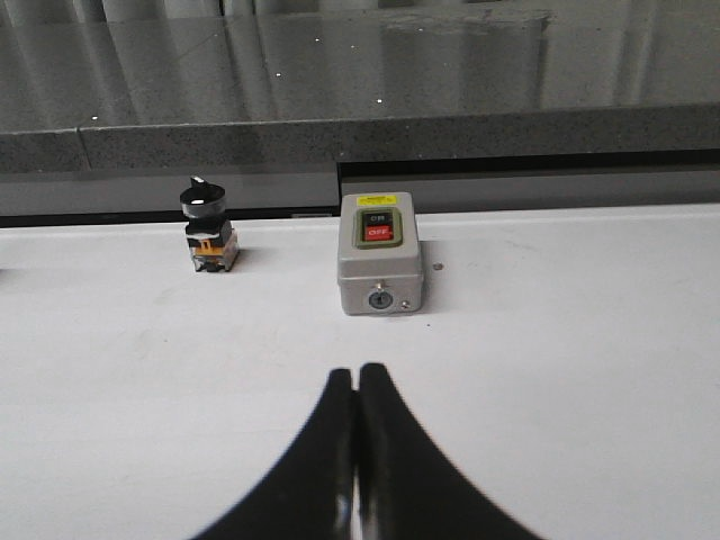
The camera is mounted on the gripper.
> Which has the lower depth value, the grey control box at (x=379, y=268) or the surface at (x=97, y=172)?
It looks like the grey control box at (x=379, y=268) is nearer.
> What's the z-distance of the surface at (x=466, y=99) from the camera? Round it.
Somewhere near 50 cm.
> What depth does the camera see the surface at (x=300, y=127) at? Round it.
It's 47 cm away.
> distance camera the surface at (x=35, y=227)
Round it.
It's roughly 54 cm from the lens.
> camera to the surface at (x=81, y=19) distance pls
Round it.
105 cm.
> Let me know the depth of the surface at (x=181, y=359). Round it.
That's 37 cm.
